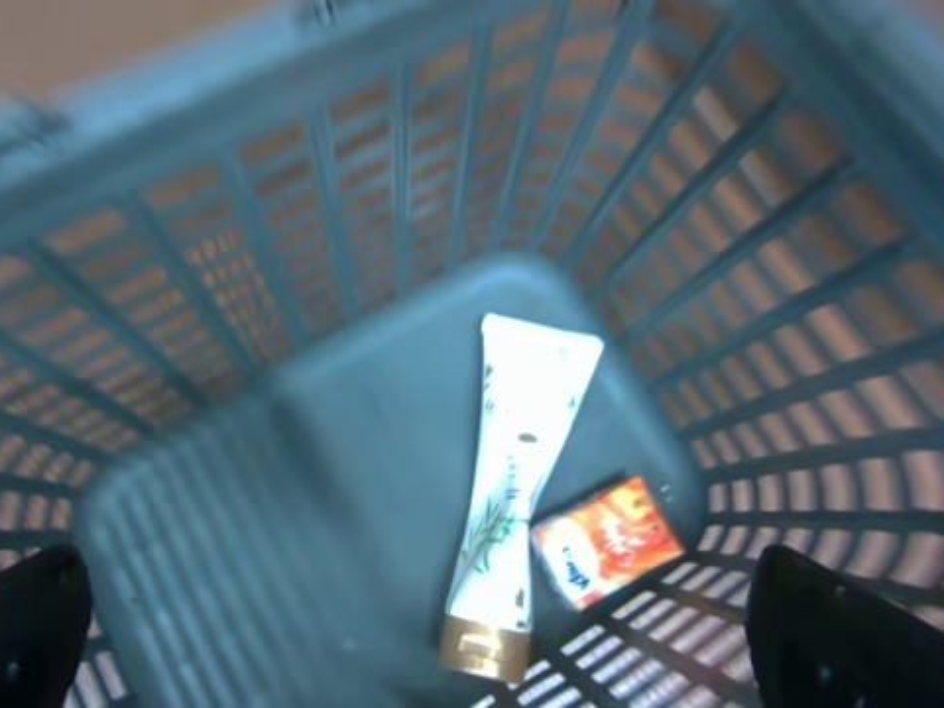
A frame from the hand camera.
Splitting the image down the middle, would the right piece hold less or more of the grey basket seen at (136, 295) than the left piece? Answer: Less.
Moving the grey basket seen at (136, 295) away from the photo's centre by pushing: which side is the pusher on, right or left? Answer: Right.
